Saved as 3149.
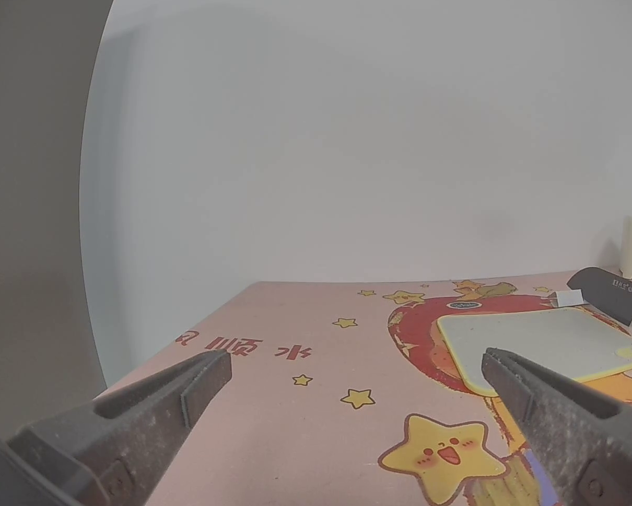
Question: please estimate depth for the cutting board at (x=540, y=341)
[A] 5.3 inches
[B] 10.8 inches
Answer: [B] 10.8 inches

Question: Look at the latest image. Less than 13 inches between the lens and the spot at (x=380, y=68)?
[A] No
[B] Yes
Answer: [A] No

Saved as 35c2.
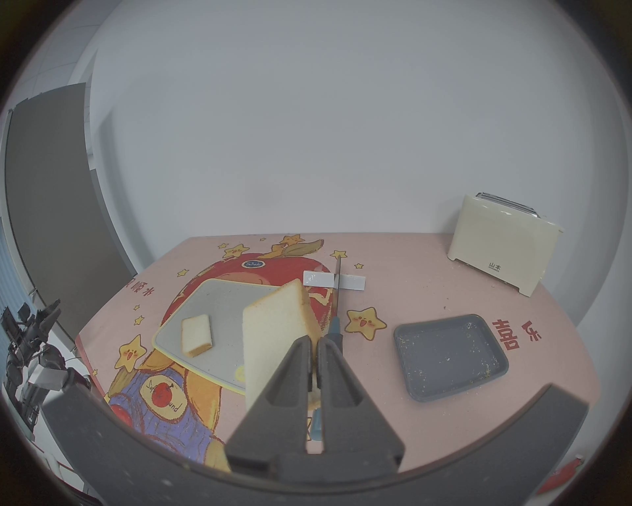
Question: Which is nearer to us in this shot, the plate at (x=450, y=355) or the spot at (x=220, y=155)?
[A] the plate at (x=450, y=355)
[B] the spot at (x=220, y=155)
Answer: [A] the plate at (x=450, y=355)

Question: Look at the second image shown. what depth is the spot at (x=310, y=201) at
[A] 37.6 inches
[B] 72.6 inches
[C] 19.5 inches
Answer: [C] 19.5 inches

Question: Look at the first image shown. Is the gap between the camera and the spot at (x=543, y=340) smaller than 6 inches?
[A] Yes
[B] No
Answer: [B] No

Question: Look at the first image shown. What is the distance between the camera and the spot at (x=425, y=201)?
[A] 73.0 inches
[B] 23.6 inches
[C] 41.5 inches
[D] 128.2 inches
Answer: [B] 23.6 inches

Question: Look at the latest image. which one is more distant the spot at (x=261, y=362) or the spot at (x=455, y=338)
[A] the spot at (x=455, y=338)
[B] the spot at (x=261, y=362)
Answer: [A] the spot at (x=455, y=338)

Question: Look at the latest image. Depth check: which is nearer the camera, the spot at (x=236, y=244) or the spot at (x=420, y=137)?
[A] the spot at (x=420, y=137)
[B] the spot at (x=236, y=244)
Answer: [A] the spot at (x=420, y=137)

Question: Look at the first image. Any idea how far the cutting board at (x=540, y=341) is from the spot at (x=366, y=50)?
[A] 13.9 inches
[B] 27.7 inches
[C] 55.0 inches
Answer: [B] 27.7 inches

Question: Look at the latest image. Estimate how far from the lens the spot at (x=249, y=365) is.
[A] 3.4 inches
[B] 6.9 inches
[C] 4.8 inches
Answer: [A] 3.4 inches

